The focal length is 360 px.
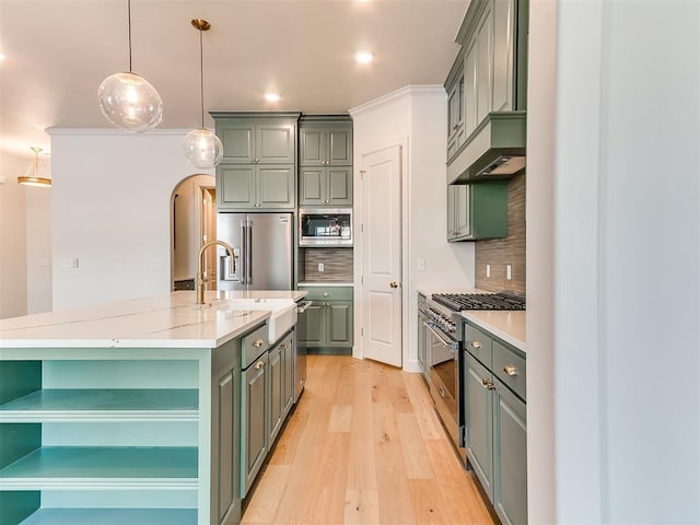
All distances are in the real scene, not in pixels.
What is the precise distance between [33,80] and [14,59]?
0.42 metres

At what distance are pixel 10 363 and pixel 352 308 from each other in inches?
133

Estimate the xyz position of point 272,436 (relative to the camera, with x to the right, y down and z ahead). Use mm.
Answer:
(-448, 1014, 2105)

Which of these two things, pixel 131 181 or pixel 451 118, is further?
pixel 131 181

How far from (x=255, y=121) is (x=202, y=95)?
0.67m

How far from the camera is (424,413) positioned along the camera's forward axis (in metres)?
2.76

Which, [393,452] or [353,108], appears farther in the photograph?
[353,108]

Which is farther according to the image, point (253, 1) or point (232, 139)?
point (232, 139)

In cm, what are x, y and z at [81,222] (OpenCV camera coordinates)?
(-375, -56, 505)

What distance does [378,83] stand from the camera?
12.2 feet

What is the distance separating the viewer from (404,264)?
383 centimetres

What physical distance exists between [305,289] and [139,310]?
8.63 feet

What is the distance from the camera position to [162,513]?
1.46 meters

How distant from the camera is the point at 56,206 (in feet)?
16.4

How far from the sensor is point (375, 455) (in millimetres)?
2182

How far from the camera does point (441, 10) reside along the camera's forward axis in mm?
2617

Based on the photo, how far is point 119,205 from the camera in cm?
509

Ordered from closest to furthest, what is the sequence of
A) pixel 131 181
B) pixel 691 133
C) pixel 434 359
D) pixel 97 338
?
pixel 691 133, pixel 97 338, pixel 434 359, pixel 131 181

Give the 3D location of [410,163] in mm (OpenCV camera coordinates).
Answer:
(635, -1036, 3789)

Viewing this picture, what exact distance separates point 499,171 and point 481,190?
1.62 ft

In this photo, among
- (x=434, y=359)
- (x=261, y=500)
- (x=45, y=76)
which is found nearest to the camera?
(x=261, y=500)

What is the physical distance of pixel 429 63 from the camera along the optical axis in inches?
131

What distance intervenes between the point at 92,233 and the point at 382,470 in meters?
5.11
